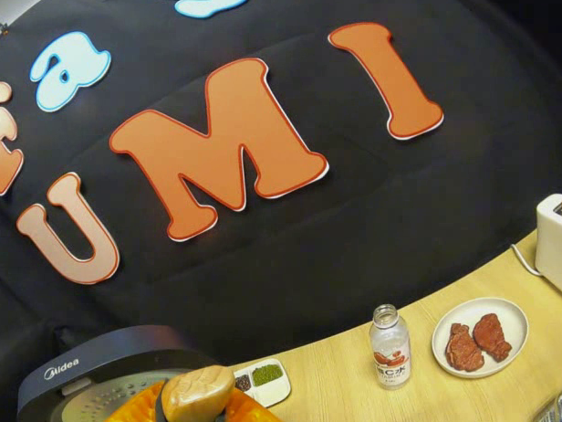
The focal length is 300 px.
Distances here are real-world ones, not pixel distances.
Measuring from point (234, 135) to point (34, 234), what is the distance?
2.042 feet

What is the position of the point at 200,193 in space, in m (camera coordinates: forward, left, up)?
(0.574, 0.161, 0.042)

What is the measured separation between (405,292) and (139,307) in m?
0.682

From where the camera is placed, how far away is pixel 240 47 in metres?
0.505

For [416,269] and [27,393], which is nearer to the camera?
[27,393]

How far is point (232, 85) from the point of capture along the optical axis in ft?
1.702

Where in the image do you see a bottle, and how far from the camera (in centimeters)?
(390,345), 37.7 centimeters

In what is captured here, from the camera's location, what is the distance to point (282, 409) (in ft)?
1.468

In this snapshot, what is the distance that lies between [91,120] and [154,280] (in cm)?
45.8

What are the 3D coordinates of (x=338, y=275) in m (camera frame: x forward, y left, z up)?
(0.634, -0.133, -0.155)

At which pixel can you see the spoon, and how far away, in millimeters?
(197, 400), 86 millimeters

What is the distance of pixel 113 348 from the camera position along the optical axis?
6.34 inches

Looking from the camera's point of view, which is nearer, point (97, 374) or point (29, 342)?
point (97, 374)

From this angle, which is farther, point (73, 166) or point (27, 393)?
point (73, 166)

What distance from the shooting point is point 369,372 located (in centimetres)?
47.6

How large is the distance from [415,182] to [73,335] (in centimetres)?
112.4

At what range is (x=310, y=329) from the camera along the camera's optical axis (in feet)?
2.199

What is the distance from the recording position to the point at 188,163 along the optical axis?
55.4 centimetres

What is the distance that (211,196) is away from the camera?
0.576 m
